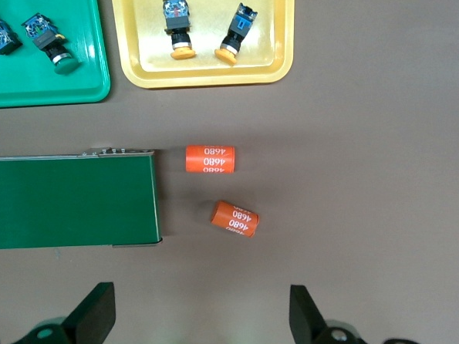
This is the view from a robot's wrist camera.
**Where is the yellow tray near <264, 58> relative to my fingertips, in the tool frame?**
right: 80 mm; up: 225 mm; forward: 350 mm

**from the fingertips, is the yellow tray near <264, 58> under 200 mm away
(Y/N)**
N

